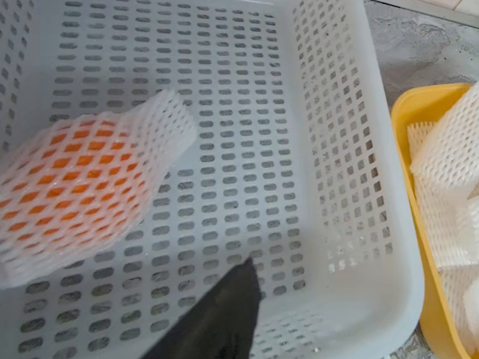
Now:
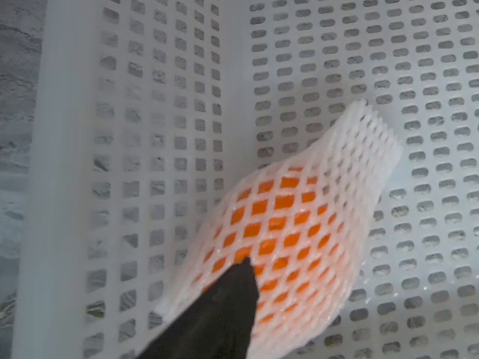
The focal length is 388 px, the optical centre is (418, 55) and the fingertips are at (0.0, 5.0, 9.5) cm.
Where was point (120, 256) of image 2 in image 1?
out of view
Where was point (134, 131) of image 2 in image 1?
out of view
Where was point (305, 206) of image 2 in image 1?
[113, 151]
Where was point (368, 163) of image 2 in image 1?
[170, 134]
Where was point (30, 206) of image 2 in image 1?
out of view
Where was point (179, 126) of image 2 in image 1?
out of view
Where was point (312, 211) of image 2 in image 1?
[117, 156]
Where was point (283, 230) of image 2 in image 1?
[88, 166]
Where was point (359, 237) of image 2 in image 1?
[150, 192]
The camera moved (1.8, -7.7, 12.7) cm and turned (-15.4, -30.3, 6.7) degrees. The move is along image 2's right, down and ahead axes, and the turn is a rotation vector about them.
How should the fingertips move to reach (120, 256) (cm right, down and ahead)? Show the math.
Same point in image 1: out of view, so can't triangulate
Depth ~ 16.4 cm
Right of the camera ~ -12.6 cm
Down from the camera ~ 8.0 cm
From the fingertips = (right, down, depth) - fingertips = (-12.6, 8.0, 16.4) - (0.0, 5.0, 9.5) = (-12.6, 3.0, 6.9) cm
If I closed now, would that point be between the fingertips? no
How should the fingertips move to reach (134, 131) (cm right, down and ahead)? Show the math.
Same point in image 1: out of view, so can't triangulate
Depth ~ 18.6 cm
Right of the camera ~ -13.6 cm
Down from the camera ~ 3.4 cm
From the fingertips = (right, down, depth) - fingertips = (-13.6, 3.4, 18.6) - (0.0, 5.0, 9.5) = (-13.6, -1.6, 9.1) cm
If I closed now, would that point be between the fingertips? no
